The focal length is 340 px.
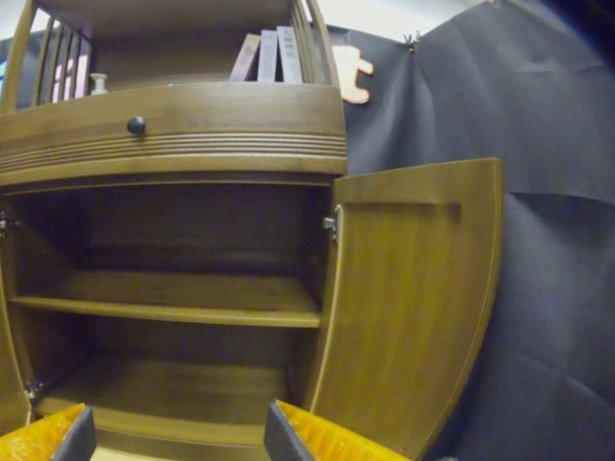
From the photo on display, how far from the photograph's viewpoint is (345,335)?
42.0 cm

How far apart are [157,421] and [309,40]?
2.979 ft

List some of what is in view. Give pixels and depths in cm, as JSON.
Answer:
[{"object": "drawer knob", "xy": [136, 124], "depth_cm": 39.4}, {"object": "shoe cabinet", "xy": [176, 241], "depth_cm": 76.9}]

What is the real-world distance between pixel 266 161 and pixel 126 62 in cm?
69.9

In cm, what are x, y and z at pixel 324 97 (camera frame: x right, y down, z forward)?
(4.1, -21.7, 45.8)

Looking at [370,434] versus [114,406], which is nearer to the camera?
[370,434]

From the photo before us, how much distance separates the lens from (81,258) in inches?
26.65

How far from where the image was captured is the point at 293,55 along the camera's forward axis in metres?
0.683

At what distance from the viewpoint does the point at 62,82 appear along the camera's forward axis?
1.883ft

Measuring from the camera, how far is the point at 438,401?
21.8 cm

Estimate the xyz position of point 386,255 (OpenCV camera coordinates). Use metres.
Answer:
(0.083, 0.026, 0.341)

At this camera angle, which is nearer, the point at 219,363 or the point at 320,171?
the point at 320,171

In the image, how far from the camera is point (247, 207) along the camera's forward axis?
2.657 feet

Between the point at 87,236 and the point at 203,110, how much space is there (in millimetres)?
533

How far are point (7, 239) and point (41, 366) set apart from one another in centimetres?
31.5

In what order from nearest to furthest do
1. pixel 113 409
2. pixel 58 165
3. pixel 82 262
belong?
pixel 58 165 → pixel 113 409 → pixel 82 262

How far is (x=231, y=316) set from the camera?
1.505 ft

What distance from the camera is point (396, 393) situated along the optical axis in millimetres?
280
